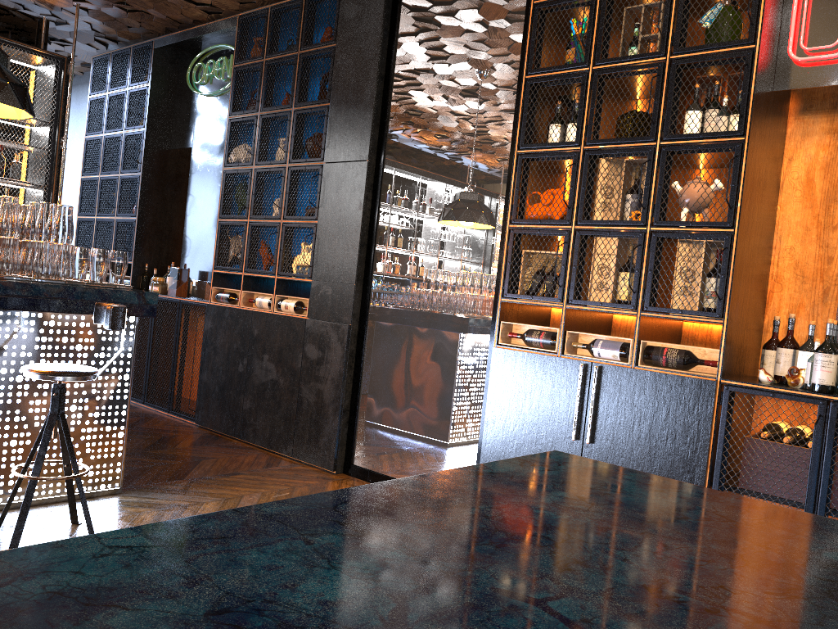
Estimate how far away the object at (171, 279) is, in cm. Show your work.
Opposite edges: (173, 262), (170, 296)
Actual span ≈ 32.6 cm
Apparent span = √((173 − 170)² + (296 − 262)²) = 34 px
Focal length ≈ 730 px
Depth = focal length × actual span ÷ apparent span = 730 × 32.6 ÷ 34 = 699.9 cm
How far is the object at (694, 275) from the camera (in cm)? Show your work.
Opposite edges: (700, 240), (694, 311)
Actual span ≈ 37.0 cm
Apparent span = √((700 − 694)² + (311 − 240)²) = 71 px
Depth = focal length × actual span ÷ apparent span = 730 × 37.0 ÷ 71 = 380.4 cm
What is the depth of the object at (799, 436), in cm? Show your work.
Opposite edges: (783, 438), (812, 437)
Actual span ≈ 14.0 cm
Apparent span = √((812 − 783)² + (438 − 437)²) = 29 px
Depth = focal length × actual span ÷ apparent span = 730 × 14.0 ÷ 29 = 352.4 cm
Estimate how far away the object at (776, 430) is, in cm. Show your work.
Opposite edges: (760, 431), (786, 431)
Actual span ≈ 12.9 cm
Apparent span = 786 − 760 = 26 px
Depth = focal length × actual span ÷ apparent span = 730 × 12.9 ÷ 26 = 362.2 cm
